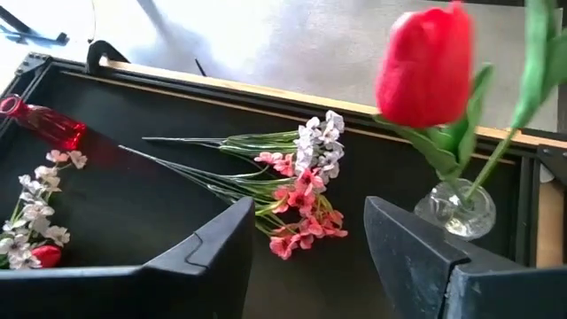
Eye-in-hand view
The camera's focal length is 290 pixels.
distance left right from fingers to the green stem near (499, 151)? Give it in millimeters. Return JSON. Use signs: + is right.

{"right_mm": 157}

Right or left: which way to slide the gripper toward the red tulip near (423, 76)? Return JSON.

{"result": "right"}

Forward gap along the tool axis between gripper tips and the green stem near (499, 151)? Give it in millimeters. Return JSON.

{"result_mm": 120}

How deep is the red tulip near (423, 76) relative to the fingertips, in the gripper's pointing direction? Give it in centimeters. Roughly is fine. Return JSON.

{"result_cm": 1}

